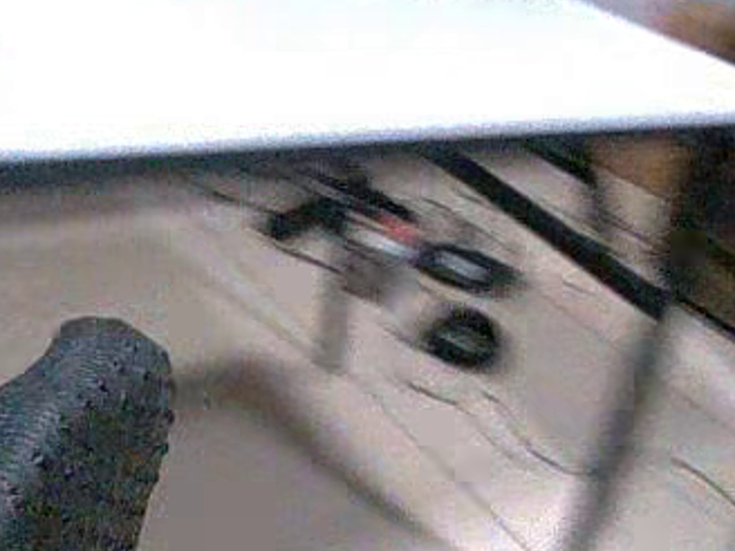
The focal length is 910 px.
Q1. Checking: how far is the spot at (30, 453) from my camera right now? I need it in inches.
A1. Approximately 3.0 in.

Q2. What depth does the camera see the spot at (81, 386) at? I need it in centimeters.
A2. Approximately 8.7 cm.

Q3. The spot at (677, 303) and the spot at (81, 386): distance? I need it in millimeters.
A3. Approximately 890 mm.

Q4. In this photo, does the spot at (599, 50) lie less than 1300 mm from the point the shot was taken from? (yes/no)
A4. Yes.

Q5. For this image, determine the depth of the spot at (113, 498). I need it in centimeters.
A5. Approximately 8.4 cm.

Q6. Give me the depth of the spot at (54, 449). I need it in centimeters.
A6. Approximately 7.7 cm.

